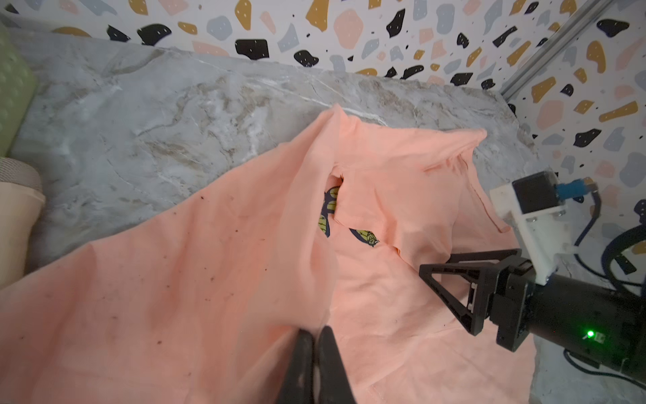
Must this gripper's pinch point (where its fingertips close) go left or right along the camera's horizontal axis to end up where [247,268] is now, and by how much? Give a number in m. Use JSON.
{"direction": "left", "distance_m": 0.077}

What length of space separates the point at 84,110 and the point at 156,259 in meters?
0.20

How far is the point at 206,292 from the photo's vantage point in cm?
22.8

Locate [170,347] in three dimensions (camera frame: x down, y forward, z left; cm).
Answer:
(11.4, 20.3, 13.3)

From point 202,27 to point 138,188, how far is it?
10.70 inches

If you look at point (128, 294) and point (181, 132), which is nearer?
point (128, 294)

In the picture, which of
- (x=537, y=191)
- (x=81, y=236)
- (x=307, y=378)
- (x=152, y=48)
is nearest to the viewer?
(x=307, y=378)

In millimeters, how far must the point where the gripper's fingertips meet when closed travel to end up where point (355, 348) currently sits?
175

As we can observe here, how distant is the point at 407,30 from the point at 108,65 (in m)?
0.49

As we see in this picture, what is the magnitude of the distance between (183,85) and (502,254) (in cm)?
46.9

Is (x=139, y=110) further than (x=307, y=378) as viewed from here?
Yes

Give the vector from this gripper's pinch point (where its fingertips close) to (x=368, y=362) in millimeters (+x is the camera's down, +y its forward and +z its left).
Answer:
(97, 145, -53)

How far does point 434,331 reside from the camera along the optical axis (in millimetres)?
271

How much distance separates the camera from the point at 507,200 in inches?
8.36

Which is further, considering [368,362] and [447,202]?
[447,202]

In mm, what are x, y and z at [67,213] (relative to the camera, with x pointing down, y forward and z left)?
(2, 226, 250)

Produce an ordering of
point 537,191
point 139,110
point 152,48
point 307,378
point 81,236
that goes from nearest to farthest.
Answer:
point 307,378
point 537,191
point 81,236
point 139,110
point 152,48

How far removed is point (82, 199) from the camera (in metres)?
0.23

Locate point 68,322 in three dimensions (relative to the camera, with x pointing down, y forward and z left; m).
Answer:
(0.085, 0.187, 0.208)

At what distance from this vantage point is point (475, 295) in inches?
8.41

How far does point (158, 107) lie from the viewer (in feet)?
0.99

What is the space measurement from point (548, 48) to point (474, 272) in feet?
2.07

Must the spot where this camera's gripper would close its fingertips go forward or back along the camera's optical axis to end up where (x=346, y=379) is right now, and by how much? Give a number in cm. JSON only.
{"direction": "back", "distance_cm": 2.8}

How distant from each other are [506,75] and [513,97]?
0.233 ft

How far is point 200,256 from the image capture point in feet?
0.79

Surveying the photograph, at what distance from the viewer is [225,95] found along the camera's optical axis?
13.49 inches

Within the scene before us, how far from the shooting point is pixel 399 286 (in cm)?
28.5
